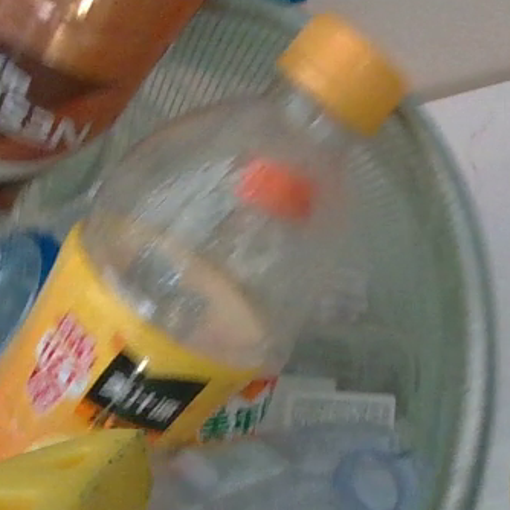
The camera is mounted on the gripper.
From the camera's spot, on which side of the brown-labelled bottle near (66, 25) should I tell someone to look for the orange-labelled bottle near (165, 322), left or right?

right

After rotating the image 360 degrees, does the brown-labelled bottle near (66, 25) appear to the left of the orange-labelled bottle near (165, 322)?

yes

